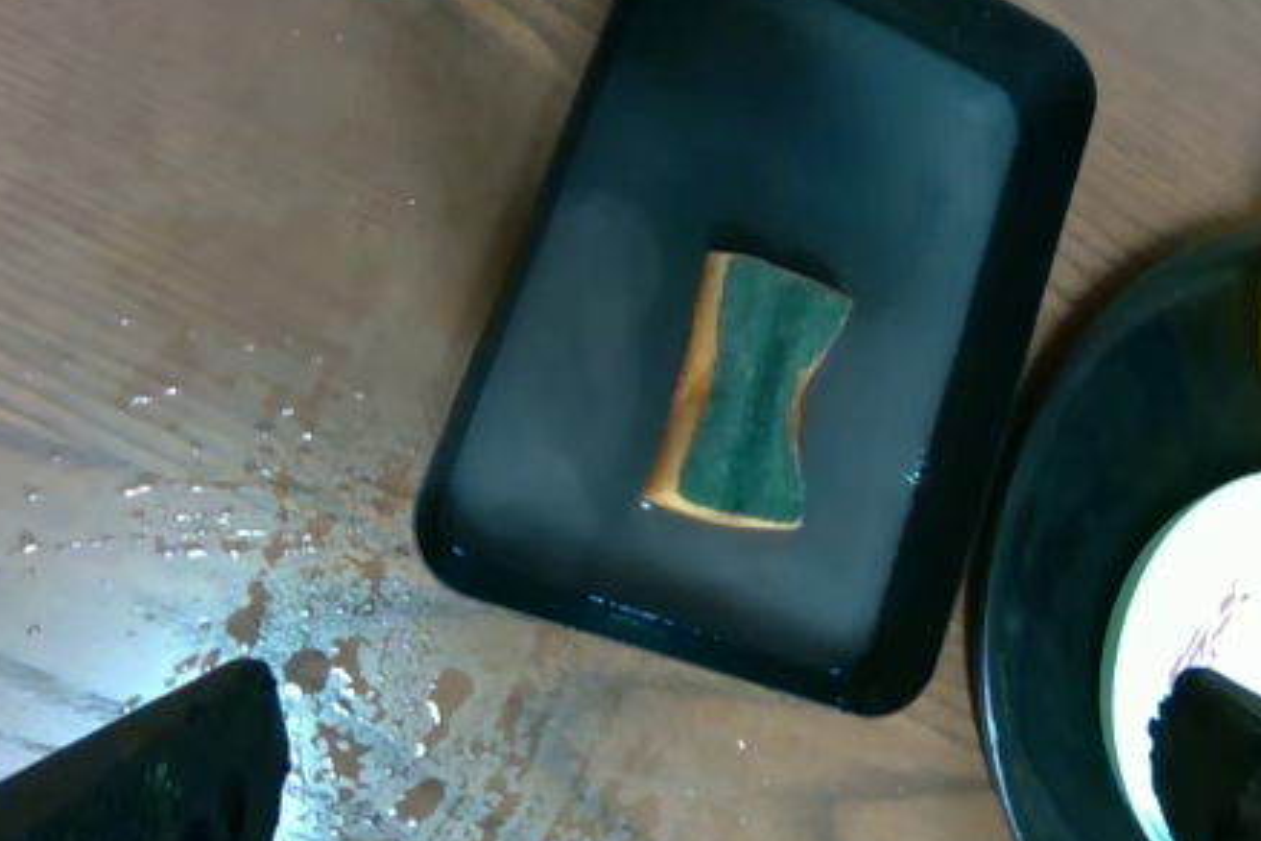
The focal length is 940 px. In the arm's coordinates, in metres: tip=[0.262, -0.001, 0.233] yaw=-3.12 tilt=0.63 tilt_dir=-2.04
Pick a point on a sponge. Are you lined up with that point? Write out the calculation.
Sponge: at (767, 312)
Spot straight below the gripper: (489, 540)
Gap right in the picture ≈ 0.089 m
Gap up in the picture ≈ 0.080 m
Picture right, in the arm's axes = (cos(yaw), sin(yaw)) = (cos(-3.12), sin(-3.12)) = (-1.000, -0.022)
Picture up, in the arm's axes = (-sin(yaw), cos(yaw)) = (0.022, -1.000)
Move = gap right × picture right + gap up × picture up = 0.089 × (-1.000, -0.022) + 0.080 × (0.022, -1.000) = (-0.087, -0.082) m
Goal = tip + move = (0.262, -0.001) + (-0.087, -0.082) = (0.175, -0.083) m
Length of the move = √((-0.087)² + (-0.082)²) = 0.120 m
Lined up (within 0.02 m)? 0.120 ≥ 0.02, so no
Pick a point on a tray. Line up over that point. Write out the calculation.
Tray: at (833, 119)
Spot straight below the gripper: (489, 540)
Gap right in the picture ≈ 0.129 m
Gap up in the picture ≈ 0.164 m
Picture right, in the arm's axes = (cos(yaw), sin(yaw)) = (cos(-3.12), sin(-3.12)) = (-1.000, -0.022)
Picture up, in the arm's axes = (-sin(yaw), cos(yaw)) = (0.022, -1.000)
Move = gap right × picture right + gap up × picture up = 0.129 × (-1.000, -0.022) + 0.164 × (0.022, -1.000) = (-0.125, -0.167) m
Goal = tip + move = (0.262, -0.001) + (-0.125, -0.167) = (0.137, -0.168) m
Length of the move = √((-0.125)² + (-0.167)²) = 0.209 m
Lined up before the move (within 0.02 m)? 0.209 ≥ 0.02, so no
